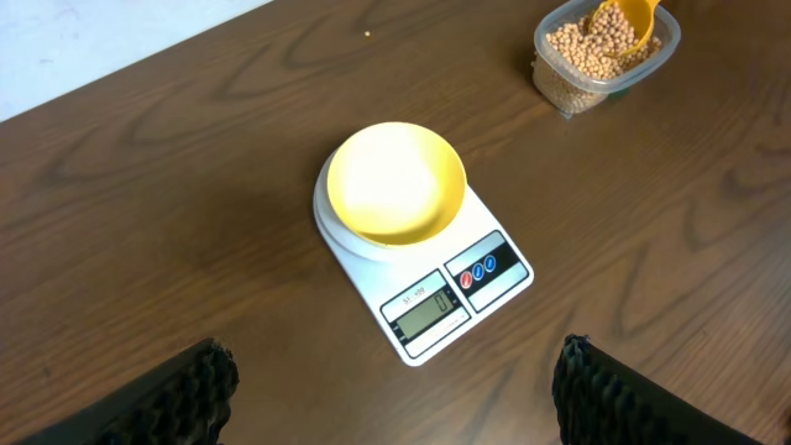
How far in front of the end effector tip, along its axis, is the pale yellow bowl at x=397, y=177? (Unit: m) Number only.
0.302

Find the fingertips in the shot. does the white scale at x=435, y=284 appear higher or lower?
higher

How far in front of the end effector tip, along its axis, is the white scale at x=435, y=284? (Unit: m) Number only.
0.242

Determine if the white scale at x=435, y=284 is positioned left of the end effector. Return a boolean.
false

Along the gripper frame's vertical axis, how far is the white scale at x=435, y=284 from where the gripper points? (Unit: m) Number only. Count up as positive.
-0.146

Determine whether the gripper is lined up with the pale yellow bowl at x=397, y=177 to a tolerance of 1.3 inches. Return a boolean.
false

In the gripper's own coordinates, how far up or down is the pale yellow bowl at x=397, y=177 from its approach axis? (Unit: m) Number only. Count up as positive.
-0.062

